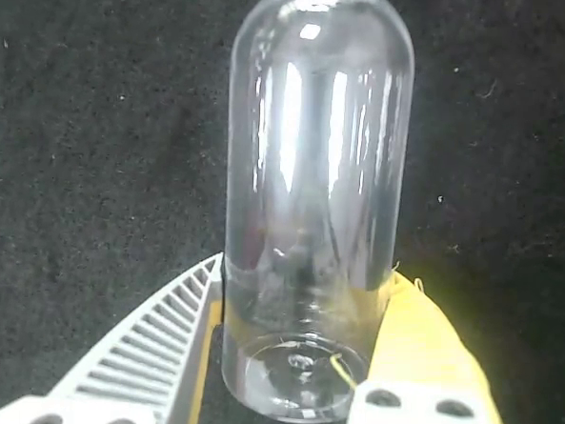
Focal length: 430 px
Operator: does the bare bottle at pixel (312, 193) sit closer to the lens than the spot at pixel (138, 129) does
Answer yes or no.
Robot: yes
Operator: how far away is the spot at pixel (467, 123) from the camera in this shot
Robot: 13.2 centimeters
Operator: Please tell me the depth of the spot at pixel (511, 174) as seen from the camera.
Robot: 13.1 centimeters
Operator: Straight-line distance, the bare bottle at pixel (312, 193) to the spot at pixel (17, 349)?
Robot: 12.5 centimeters
